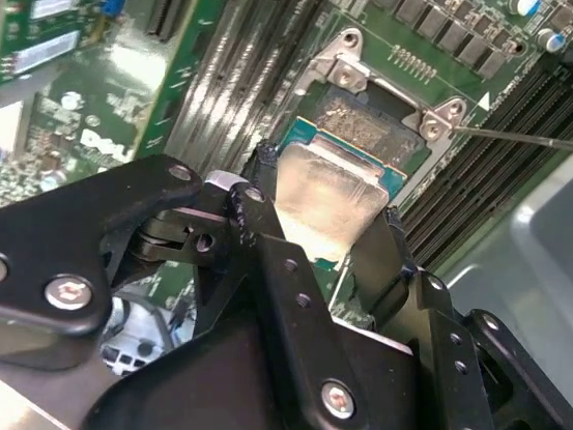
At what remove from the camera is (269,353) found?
7.0 cm

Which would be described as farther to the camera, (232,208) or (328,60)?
(328,60)

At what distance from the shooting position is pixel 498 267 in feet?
0.668

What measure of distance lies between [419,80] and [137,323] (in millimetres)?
237

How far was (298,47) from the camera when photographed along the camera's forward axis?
0.551ft

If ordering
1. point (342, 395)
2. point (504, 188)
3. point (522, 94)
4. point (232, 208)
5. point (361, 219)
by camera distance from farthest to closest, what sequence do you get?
1. point (504, 188)
2. point (522, 94)
3. point (361, 219)
4. point (232, 208)
5. point (342, 395)

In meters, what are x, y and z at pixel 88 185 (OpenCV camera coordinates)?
(-0.041, -0.006, 0.085)

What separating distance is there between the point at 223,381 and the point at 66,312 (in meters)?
0.025

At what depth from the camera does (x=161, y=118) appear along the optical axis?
0.165 meters

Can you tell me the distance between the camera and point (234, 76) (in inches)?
6.86

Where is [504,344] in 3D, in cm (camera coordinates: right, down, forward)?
(5.6, 3.3, 10.3)

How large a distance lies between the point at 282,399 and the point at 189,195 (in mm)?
57

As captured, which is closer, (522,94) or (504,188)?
(522,94)

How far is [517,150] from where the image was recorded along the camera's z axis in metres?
0.188

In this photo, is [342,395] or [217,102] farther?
[217,102]

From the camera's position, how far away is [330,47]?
0.167 meters

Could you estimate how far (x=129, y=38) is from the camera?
16.9 cm

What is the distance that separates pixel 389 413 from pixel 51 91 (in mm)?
187

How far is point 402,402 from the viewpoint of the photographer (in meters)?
0.076

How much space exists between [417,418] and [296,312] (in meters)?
0.030

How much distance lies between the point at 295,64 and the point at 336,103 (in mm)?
23

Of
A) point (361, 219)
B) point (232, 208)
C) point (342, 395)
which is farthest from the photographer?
point (361, 219)

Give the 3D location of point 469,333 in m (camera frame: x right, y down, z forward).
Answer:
(0.045, 0.029, 0.099)
